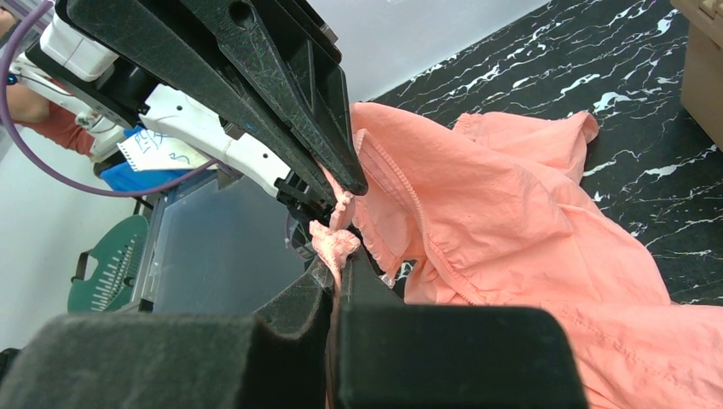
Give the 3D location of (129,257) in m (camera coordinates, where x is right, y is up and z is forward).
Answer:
(-0.793, -0.168, 1.248)

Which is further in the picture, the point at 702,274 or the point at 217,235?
the point at 217,235

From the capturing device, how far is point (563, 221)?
1.145ft

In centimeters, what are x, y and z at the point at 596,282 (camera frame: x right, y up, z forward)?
(22.6, -7.2, 35.4)

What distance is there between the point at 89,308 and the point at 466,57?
4.167 ft

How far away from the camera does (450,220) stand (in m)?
0.343

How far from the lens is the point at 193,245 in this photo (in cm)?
78.9

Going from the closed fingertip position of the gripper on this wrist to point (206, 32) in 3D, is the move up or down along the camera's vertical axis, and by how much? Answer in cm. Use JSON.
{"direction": "up", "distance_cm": 8.6}

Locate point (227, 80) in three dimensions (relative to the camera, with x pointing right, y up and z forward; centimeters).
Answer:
(-5.2, 5.0, 14.2)

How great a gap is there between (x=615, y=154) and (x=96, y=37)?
19.98 inches

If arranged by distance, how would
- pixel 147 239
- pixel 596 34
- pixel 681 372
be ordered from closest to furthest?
pixel 681 372 → pixel 596 34 → pixel 147 239

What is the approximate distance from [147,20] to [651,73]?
0.574 metres

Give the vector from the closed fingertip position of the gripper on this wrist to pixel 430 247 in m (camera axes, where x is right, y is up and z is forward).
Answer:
(0.071, -0.019, 0.194)

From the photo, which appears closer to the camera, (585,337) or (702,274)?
(585,337)

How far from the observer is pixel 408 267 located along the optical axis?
501mm

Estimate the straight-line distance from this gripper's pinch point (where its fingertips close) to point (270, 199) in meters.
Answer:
0.610

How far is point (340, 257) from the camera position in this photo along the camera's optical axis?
0.403 ft

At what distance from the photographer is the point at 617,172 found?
0.430 meters

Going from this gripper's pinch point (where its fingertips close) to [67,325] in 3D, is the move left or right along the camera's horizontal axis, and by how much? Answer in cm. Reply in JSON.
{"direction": "left", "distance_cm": 1.9}

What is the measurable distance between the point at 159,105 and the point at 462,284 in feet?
1.361

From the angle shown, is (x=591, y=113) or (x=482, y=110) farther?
(x=482, y=110)

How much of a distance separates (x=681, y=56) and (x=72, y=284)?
1.534 meters

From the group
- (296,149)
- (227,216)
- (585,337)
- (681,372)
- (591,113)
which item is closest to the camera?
(296,149)

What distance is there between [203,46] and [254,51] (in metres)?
0.022

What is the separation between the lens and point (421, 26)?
0.698 metres

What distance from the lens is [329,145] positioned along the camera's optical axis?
0.145m

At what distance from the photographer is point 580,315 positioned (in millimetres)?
320
